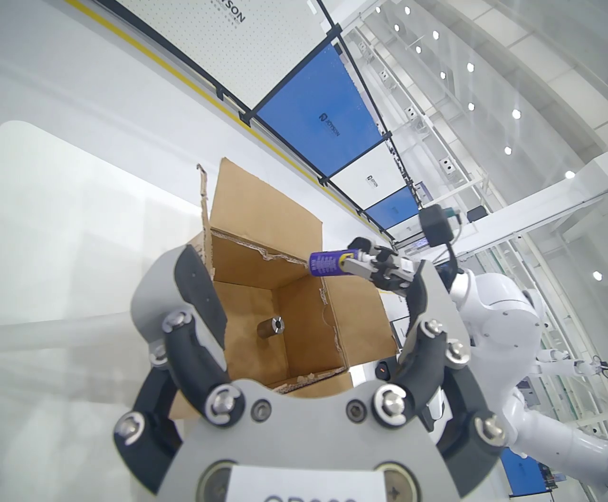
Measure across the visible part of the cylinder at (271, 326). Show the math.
True size ≈ 6.5 cm
Edge pixels: (257, 333), (283, 322)
Size in pixels = sqrt((283 - 257)^2 + (333 - 322)^2) = 28 px
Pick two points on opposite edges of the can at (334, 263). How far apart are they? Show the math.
True size ≈ 4.3 cm
Edge pixels: (334, 251), (336, 276)
Size in pixels = sqrt((336 - 334)^2 + (276 - 251)^2) = 25 px
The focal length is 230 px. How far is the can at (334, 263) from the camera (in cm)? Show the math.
Distance from the camera = focal length * true size / size in pixels = 230 * 4.3 / 25 = 39.6 cm
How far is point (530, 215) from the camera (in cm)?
409.2
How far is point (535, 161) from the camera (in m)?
4.305
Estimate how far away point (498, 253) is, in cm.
526.8
